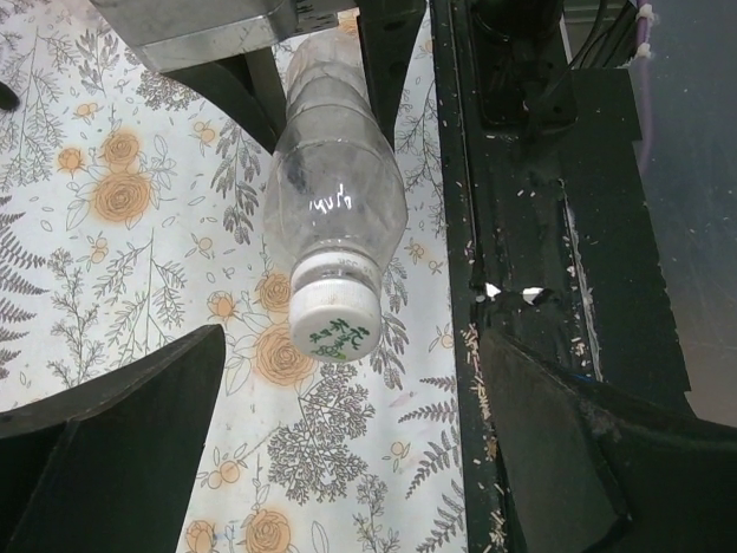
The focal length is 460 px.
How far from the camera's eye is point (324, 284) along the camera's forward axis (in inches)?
5.58

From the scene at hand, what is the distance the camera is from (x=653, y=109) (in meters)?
0.351

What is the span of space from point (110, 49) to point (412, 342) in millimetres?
344

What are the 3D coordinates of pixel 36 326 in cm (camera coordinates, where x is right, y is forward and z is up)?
(-22.5, 30.4, -3.4)

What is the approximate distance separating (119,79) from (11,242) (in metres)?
0.152

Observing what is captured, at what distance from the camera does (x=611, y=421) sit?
7.7 cm

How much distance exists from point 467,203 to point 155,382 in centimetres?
27.5

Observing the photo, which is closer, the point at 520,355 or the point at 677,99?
the point at 520,355

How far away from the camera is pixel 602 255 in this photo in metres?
0.313

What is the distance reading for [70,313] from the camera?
30.7 centimetres

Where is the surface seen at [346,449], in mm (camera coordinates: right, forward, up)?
(-13, 277, -104)

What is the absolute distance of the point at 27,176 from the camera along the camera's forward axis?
341 millimetres

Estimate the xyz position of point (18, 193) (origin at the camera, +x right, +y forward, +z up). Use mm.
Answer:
(-262, 337, 62)

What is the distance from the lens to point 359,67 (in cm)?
22.5

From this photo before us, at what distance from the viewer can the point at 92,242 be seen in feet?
1.060

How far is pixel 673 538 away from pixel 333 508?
23.6 cm

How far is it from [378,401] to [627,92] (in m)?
0.297

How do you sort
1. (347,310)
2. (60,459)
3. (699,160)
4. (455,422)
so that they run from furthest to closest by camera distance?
(699,160) → (455,422) → (347,310) → (60,459)

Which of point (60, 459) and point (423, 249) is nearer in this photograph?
point (60, 459)

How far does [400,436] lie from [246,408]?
0.097 meters

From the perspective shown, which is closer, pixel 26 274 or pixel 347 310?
pixel 347 310

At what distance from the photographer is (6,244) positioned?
32.4cm

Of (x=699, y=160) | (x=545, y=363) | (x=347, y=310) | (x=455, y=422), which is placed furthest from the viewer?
(x=699, y=160)
